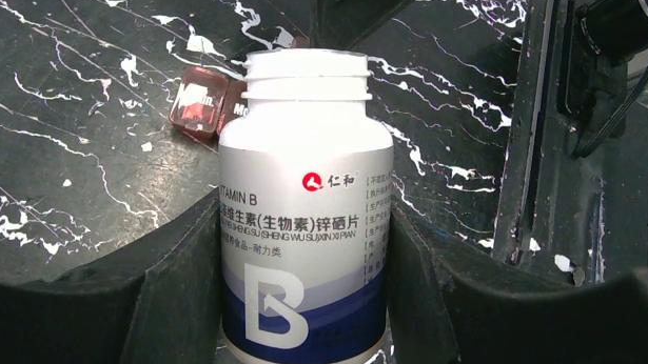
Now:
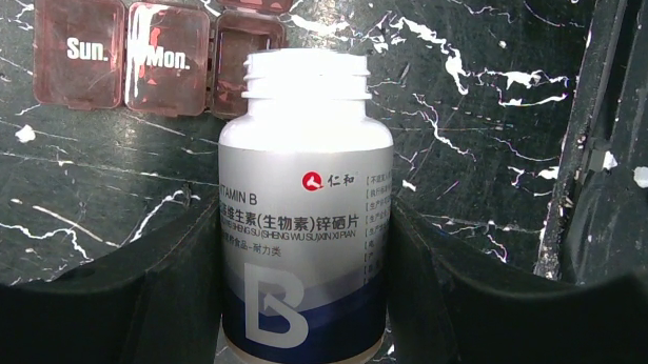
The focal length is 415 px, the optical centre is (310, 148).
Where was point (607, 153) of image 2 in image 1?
[531, 239]
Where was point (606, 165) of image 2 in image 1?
[532, 248]
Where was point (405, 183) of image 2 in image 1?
hidden
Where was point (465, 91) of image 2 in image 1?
[423, 173]
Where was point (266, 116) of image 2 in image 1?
moved
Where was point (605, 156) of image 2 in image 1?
[530, 241]
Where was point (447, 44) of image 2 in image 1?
[411, 142]
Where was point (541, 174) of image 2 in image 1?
[480, 242]
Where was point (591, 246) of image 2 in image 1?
hidden
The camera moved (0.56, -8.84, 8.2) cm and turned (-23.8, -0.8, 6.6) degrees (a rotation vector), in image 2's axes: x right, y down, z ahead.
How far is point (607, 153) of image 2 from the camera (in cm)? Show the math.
Same point in image 1: (531, 239)
Lens distortion: small
Corrected for the turn = (531, 239) rotated by (23.8, 0.8, -6.6) degrees = (540, 37)
Disparity in y = 37 - 153 = -116 px
Pixels from centre = 37 - 148 = -111 px
Depth = (focal length × move down - pixels from centre × move ahead) / disparity = (415 × (-8.84) - (-111) × 8.2) / (-116) = (-3668.6 - (-910.2)) / (-116) = -2758.4 / (-116) = 23.8 cm
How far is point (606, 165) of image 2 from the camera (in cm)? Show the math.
Same point in image 1: (532, 248)
Lens distortion: small
Corrected for the turn = (532, 248) rotated by (23.8, 0.8, -6.6) degrees = (540, 46)
Disparity in y = 46 - 165 = -119 px
Pixels from centre = 46 - 148 = -102 px
Depth = (focal length × move down - pixels from centre × move ahead) / disparity = (415 × (-8.84) - (-102) × 8.2) / (-119) = (-3668.6 - (-836.4)) / (-119) = -2832.2 / (-119) = 23.8 cm
